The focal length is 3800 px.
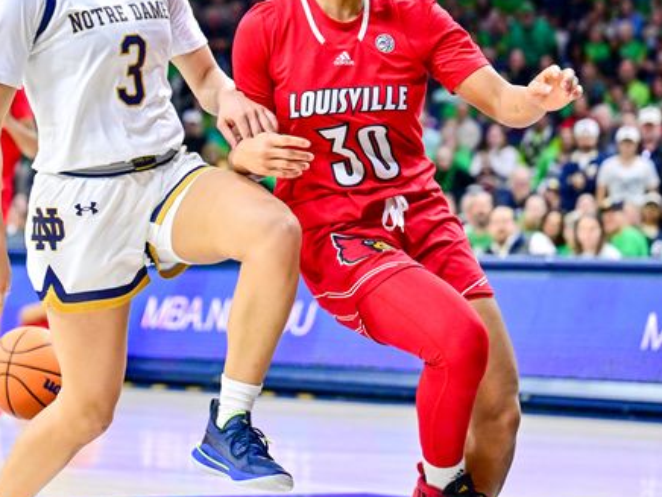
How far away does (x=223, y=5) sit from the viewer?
52.3 m

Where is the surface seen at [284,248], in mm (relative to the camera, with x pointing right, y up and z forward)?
(-136, 0, 11180)

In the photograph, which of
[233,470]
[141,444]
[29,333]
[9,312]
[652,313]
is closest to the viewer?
[233,470]

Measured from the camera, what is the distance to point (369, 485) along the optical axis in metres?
18.7

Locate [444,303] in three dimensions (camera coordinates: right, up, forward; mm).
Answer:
(340, -164, 11439)

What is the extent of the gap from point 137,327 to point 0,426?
8.71 metres

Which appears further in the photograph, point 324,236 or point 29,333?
point 29,333

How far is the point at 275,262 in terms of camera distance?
11.2m

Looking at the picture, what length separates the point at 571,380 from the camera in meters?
27.8

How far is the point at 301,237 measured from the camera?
11415mm

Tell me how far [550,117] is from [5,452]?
1817 cm

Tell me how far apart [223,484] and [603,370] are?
29.1 ft

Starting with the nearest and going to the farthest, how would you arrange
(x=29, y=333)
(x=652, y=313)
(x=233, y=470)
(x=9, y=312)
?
(x=233, y=470), (x=29, y=333), (x=652, y=313), (x=9, y=312)

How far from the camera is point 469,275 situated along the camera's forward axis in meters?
12.3

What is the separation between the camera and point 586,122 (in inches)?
1342

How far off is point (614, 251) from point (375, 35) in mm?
17333

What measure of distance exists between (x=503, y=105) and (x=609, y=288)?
15.8 m

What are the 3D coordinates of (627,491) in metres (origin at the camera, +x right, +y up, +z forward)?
(1.45, -1.18, 18.59)

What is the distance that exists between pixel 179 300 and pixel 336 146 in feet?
67.2

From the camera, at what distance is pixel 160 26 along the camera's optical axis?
1208cm

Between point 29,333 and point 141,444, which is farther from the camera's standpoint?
point 141,444

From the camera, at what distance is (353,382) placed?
30.0 m

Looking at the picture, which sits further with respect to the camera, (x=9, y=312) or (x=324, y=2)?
(x=9, y=312)
